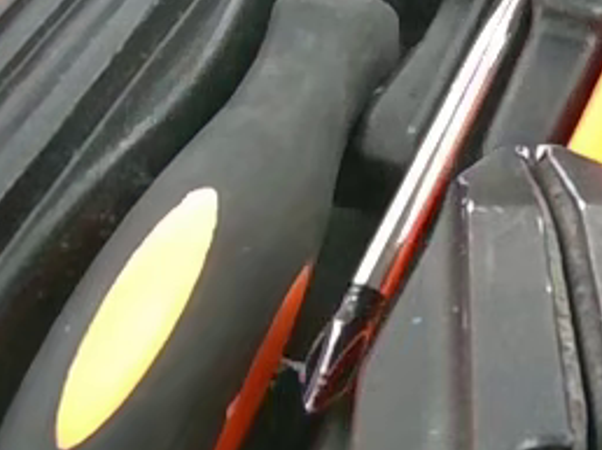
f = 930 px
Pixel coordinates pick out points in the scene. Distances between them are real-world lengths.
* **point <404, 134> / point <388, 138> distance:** 2mm
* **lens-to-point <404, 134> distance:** 118mm
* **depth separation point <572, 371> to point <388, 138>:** 52mm
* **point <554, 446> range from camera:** 59mm
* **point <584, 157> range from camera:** 115mm
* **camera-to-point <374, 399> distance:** 81mm
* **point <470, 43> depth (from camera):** 123mm
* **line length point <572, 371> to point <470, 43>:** 68mm
